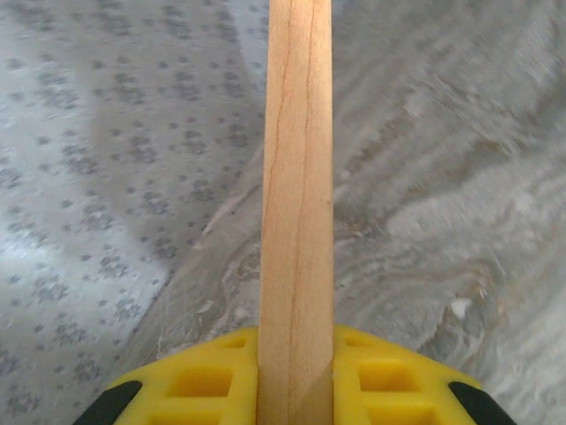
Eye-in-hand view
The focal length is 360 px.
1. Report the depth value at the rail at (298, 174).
7.5 centimetres
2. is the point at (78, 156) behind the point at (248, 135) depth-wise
No
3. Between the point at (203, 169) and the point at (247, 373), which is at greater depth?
The point at (203, 169)
